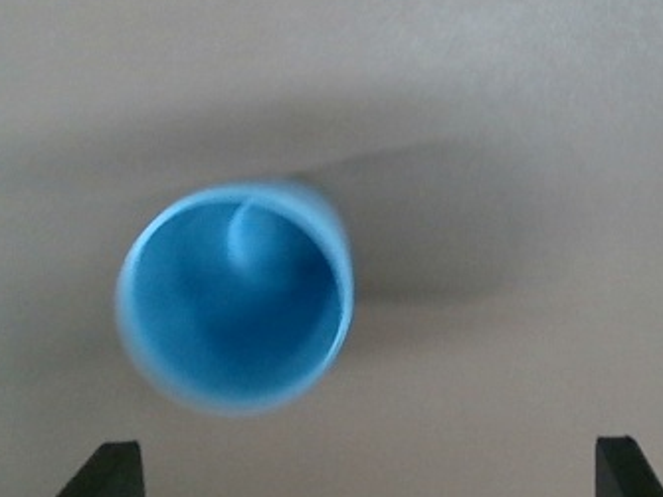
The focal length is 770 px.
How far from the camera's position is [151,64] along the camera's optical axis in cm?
33.0

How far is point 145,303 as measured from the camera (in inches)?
11.16

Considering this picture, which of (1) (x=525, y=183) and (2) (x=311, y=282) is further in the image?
(2) (x=311, y=282)

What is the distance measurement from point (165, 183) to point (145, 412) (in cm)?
10.5

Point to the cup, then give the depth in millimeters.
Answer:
(236,298), 339 millimeters

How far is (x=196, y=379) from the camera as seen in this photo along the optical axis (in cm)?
28.0

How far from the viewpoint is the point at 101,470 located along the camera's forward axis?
0.146 meters

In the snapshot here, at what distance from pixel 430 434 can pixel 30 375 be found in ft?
0.593

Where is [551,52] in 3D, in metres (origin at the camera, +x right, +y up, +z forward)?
(0.094, 0.084, 0.314)

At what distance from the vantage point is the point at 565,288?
13.19 inches

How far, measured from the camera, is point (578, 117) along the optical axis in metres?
0.318

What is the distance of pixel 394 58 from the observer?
0.320m

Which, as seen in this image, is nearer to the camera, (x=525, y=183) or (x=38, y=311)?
(x=525, y=183)

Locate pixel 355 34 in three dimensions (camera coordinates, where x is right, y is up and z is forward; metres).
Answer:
(0.010, 0.091, 0.320)

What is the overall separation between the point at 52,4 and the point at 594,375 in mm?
286

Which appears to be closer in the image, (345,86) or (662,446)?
(345,86)

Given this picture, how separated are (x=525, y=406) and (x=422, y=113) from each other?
14.1 centimetres

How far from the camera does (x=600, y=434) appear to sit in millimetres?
349
